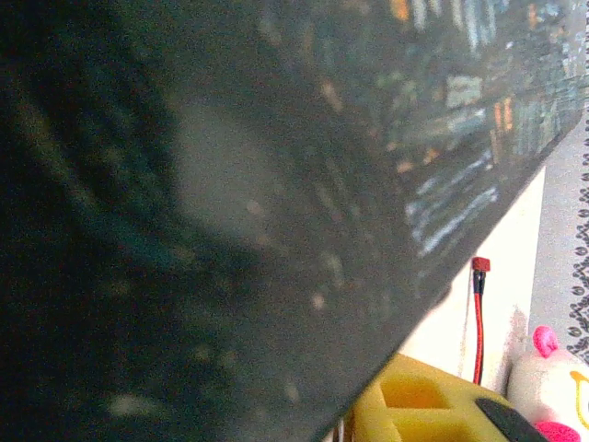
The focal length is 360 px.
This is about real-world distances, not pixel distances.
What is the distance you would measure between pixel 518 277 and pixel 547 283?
16.6 cm

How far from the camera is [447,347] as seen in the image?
0.882 feet

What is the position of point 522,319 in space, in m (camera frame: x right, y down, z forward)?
(0.296, 0.120, 0.453)

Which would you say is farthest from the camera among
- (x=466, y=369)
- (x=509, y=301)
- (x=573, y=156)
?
(x=573, y=156)

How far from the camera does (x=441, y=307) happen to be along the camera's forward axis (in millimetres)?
257

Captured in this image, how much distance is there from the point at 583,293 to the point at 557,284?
3.1 centimetres

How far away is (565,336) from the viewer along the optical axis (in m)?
0.511

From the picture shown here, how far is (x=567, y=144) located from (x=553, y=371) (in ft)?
1.331

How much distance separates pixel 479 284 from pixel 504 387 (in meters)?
0.188

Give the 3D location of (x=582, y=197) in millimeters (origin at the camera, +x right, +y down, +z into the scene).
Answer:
(452, -41, 551)

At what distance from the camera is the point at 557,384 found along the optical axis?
0.354 metres

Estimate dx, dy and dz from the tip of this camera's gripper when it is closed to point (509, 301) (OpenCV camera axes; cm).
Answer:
(24.6, 5.2, 30.6)

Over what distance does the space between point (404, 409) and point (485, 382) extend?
1.168 ft

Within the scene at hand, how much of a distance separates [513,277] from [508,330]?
5.9 centimetres

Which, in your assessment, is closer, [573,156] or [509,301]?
[509,301]

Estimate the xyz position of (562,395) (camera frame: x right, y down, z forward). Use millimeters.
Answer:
(267, 167, 348)

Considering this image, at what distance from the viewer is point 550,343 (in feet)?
1.264

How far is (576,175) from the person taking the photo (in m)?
0.565

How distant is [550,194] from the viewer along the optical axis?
57.9cm

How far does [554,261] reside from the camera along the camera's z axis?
0.547 m

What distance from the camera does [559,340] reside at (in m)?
0.513

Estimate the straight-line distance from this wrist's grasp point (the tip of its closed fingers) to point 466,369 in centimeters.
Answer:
26.9

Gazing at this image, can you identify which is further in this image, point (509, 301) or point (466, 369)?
point (509, 301)

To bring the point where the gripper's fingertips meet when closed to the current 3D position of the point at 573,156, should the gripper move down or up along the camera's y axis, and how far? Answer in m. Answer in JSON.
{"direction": "up", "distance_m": 0.144}

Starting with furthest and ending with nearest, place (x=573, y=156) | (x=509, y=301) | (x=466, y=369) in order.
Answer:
1. (x=573, y=156)
2. (x=509, y=301)
3. (x=466, y=369)
